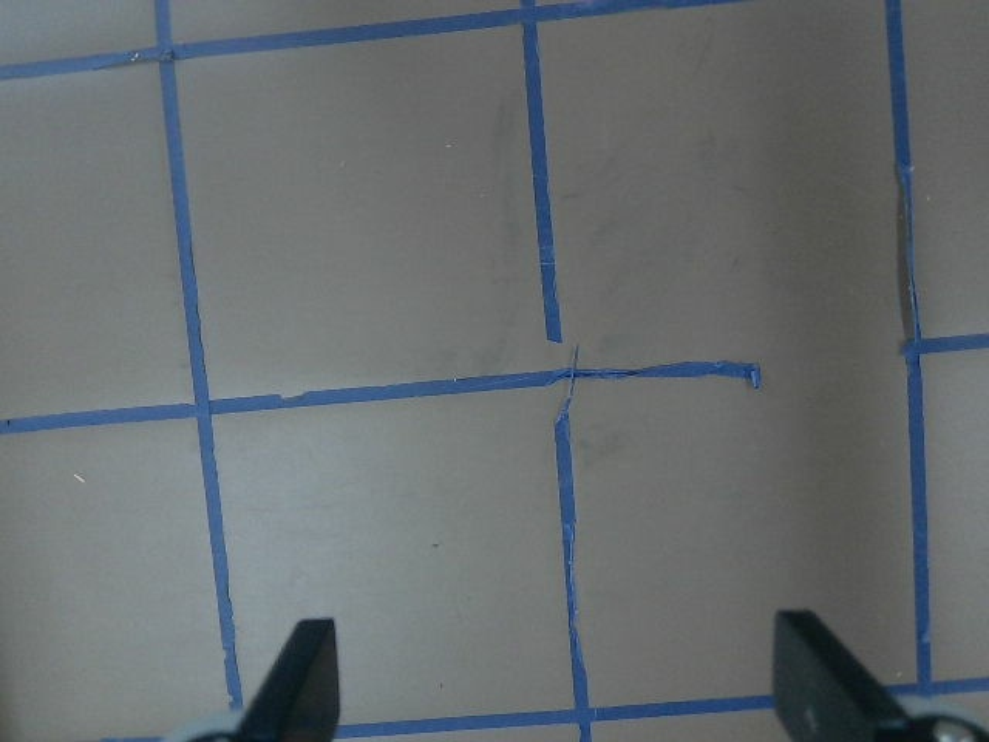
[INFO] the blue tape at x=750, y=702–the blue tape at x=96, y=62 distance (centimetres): 62.1
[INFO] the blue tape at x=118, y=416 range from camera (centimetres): 49.4
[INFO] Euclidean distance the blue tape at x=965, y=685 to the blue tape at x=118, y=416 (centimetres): 61.1
